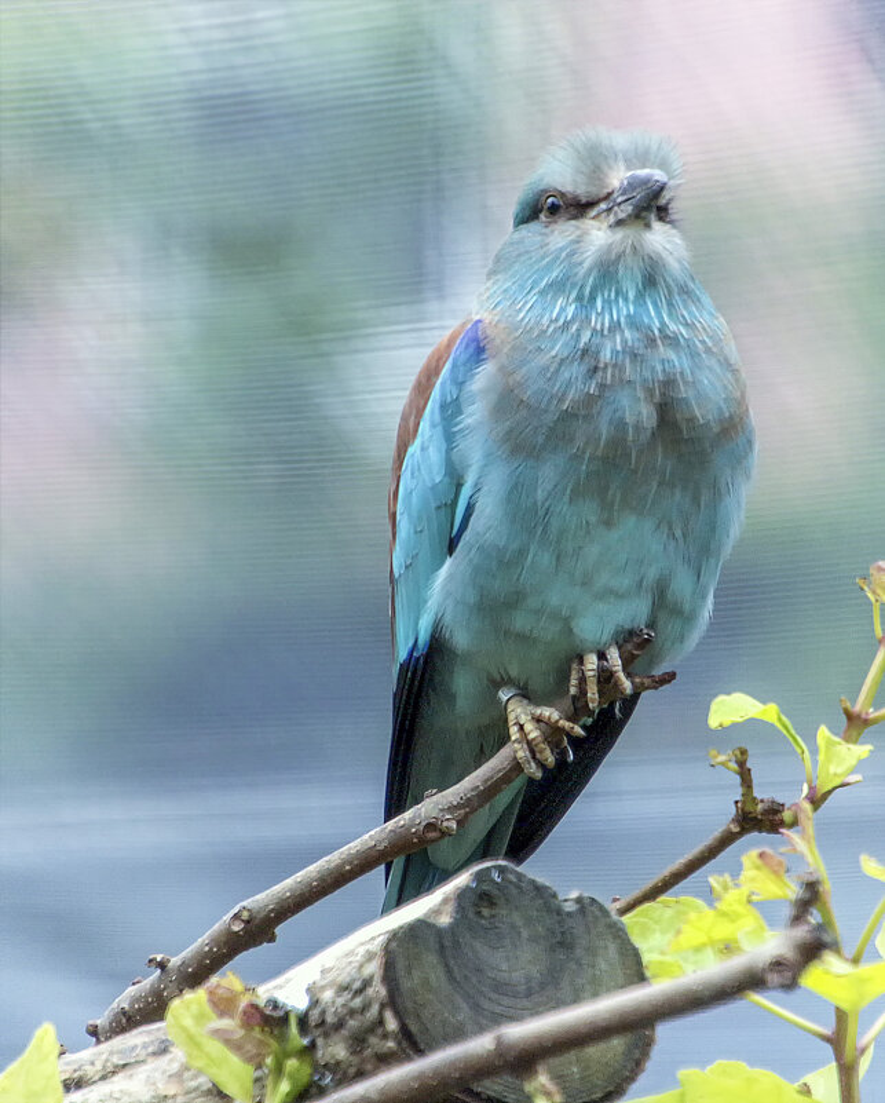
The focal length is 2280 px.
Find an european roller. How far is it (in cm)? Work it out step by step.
Position in the image: (560, 499)
Edges: (445, 879), (648, 135)
Size in the image = sqrt((648 - 445)^2 + (879 - 135)^2) = 771 px
Actual size ≈ 27.6 cm
Distance from the camera = focal length * actual size / size in the image = 2280 * 27.6 / 771 = 81.6 cm
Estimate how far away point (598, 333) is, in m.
0.81
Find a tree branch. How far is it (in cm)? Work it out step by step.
Position in the image: (331, 873)
Edges: (91, 1034), (673, 675)
Size in the image = sqrt((673 - 91)^2 + (1034 - 675)^2) = 684 px
Actual size ≈ 19.2 cm
Distance from the camera = focal length * actual size / size in the image = 2280 * 19.2 / 684 = 64.0 cm
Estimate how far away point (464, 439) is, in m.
0.82
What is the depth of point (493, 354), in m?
0.83
